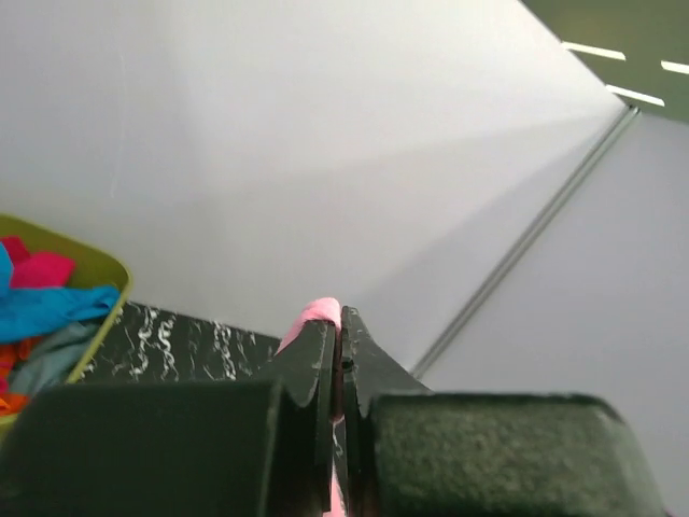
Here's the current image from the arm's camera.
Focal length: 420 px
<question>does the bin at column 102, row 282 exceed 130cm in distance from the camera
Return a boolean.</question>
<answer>false</answer>
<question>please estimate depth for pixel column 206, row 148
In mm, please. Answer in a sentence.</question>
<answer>Relative to the camera, pixel column 206, row 148 sits at a depth of 788mm.</answer>
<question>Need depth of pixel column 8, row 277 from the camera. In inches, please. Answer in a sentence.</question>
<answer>Pixel column 8, row 277 lies at roughly 23.0in from the camera.</answer>
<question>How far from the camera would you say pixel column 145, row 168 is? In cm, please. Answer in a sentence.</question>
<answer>Measured from the camera, pixel column 145, row 168 is 77.7cm away.</answer>
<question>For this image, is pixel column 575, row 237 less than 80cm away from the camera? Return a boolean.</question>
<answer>false</answer>
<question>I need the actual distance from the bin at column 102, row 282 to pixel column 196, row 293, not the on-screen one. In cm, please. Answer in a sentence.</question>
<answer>From the bin at column 102, row 282 to pixel column 196, row 293 it is 23.6cm.</answer>
